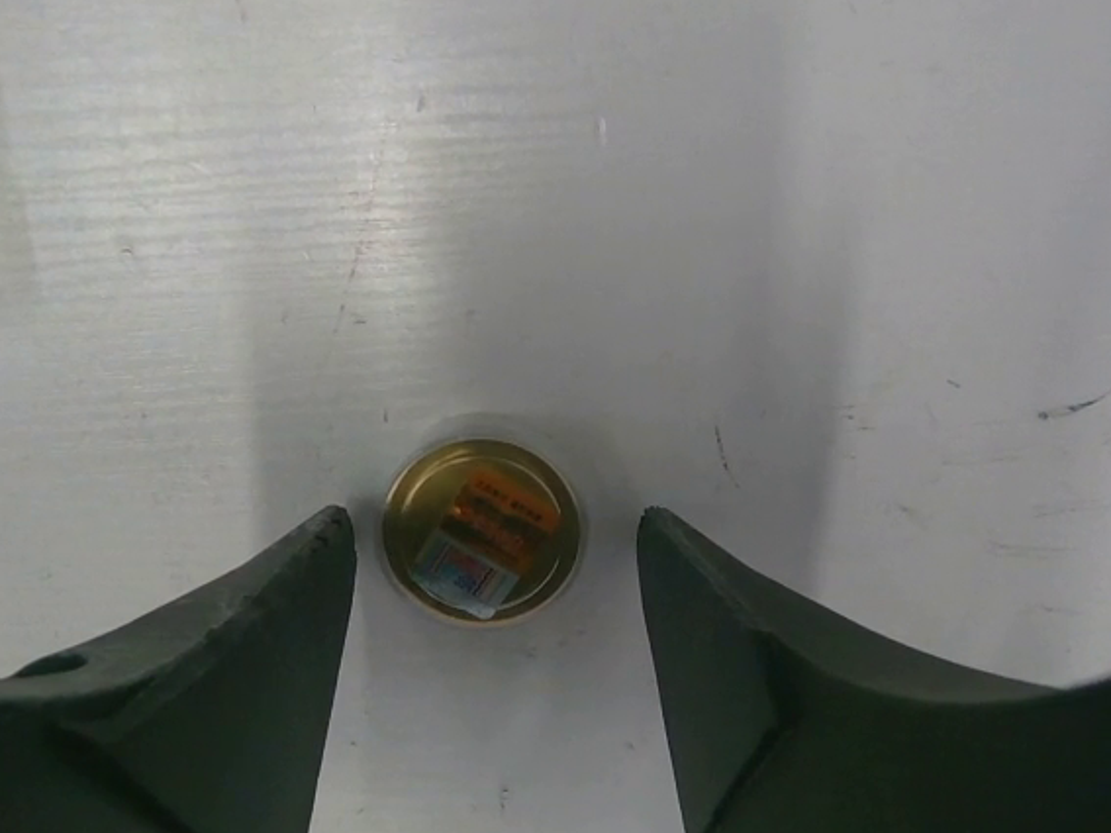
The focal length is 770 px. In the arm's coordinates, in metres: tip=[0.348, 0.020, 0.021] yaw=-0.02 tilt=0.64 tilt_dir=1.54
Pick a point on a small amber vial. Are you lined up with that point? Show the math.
Small amber vial: at (479, 530)
Going straight down, the gripper lands at: (497, 522)
Error right in the picture: about -0.003 m
Error up in the picture: about 0.002 m
Picture right, in the arm's axes = (cos(yaw), sin(yaw)) = (cos(-0.02), sin(-0.02)) = (1.000, -0.020)
Picture up, in the arm's axes = (-sin(yaw), cos(yaw)) = (0.020, 1.000)
Move = error right * picture right + error up * picture up = -0.003 * (1.000, -0.020) + 0.002 * (0.020, 1.000) = (-0.003, 0.002) m
Target = tip + move = (0.348, 0.020) + (-0.003, 0.002) = (0.345, 0.022) m
Length of the move = sqrt((-0.003)^2 + 0.002^2) = 0.004 m
Lined up (within 0.02 m)? 0.004 < 0.02, so yes
